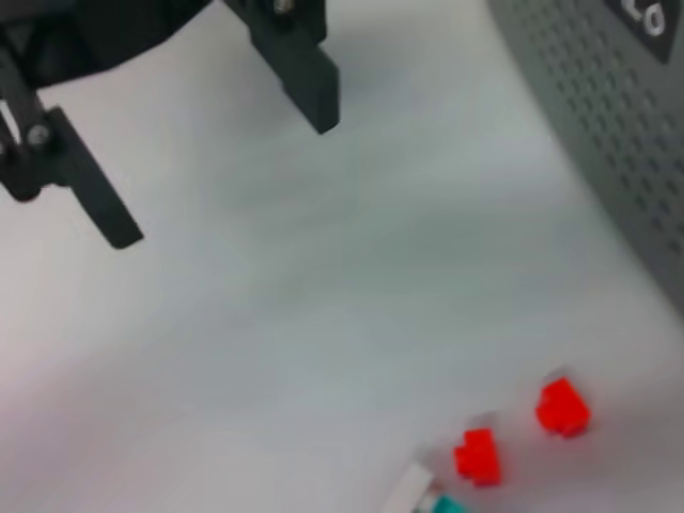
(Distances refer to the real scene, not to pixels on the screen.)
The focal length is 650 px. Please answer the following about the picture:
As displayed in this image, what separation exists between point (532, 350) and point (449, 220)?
0.070 m

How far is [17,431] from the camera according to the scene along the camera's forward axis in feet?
0.917

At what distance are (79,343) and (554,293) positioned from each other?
0.685ft

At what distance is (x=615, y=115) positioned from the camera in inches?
8.95

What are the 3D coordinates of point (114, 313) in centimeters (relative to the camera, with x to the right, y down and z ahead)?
(-10.8, 2.5, 30.0)

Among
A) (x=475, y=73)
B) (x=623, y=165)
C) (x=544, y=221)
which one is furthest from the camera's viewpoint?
(x=475, y=73)

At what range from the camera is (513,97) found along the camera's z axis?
31.9cm

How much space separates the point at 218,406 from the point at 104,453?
0.050 metres

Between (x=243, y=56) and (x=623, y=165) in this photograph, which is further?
(x=243, y=56)

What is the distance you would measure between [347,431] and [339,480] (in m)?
0.018

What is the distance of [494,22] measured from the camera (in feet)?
1.053

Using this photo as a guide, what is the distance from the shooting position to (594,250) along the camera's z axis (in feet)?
0.885

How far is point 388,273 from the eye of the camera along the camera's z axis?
28.3 centimetres

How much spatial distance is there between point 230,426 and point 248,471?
2.0 centimetres

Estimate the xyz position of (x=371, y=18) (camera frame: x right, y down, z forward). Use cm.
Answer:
(1.3, -13.6, 36.8)

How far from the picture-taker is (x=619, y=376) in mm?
243

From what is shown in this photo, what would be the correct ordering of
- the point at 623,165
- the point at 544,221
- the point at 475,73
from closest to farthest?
the point at 623,165
the point at 544,221
the point at 475,73

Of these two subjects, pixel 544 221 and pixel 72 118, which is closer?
pixel 544 221

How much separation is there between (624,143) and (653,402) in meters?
0.093

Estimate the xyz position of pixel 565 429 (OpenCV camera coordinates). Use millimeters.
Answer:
(75, 59, 227)

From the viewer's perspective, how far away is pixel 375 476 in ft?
0.791

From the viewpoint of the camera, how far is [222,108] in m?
0.354

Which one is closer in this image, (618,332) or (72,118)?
(618,332)
